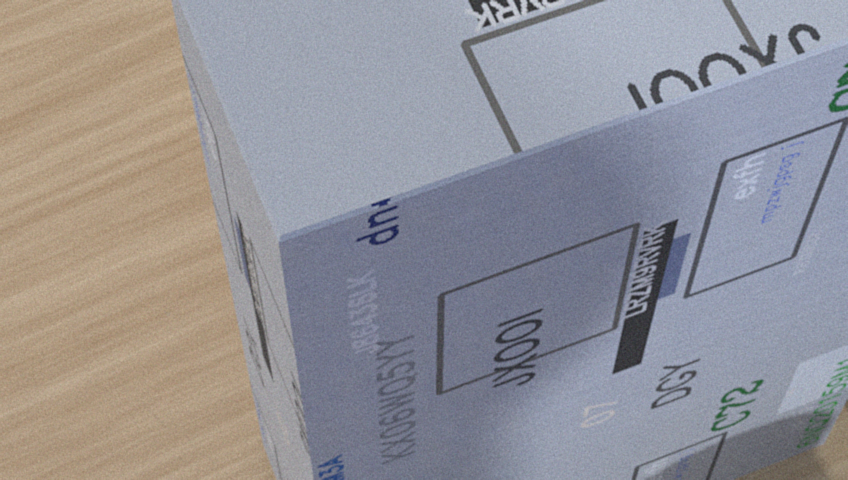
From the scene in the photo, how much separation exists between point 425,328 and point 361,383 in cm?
2.1

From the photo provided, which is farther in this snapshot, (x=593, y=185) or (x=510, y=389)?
(x=510, y=389)

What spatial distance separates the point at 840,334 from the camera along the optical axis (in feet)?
1.54

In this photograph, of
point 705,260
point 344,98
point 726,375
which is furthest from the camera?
point 726,375

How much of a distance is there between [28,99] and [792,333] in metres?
0.28

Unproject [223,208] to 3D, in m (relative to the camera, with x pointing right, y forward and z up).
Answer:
(-0.044, 0.396, 0.007)

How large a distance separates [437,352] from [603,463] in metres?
0.12

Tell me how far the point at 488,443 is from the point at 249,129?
0.462ft

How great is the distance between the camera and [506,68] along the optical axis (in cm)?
32.7

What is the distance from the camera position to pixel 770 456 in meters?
0.54

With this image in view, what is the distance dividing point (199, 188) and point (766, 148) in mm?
275

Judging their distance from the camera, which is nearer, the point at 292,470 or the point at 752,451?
the point at 292,470

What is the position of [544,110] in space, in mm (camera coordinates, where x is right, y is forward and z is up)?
(21, 323, 23)

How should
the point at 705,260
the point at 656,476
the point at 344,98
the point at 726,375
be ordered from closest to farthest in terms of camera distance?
1. the point at 344,98
2. the point at 705,260
3. the point at 726,375
4. the point at 656,476

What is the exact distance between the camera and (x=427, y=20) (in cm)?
33.2

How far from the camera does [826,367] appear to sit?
1.597ft

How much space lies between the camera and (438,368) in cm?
38.5

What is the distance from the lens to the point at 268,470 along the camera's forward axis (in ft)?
1.79

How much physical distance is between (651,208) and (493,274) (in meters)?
0.03

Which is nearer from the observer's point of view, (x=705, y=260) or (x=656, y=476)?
(x=705, y=260)

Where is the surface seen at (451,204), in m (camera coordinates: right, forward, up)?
(0.005, 0.324, 0.006)

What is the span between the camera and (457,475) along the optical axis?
1.464 ft

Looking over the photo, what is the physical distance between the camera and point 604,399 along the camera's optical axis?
0.44 meters
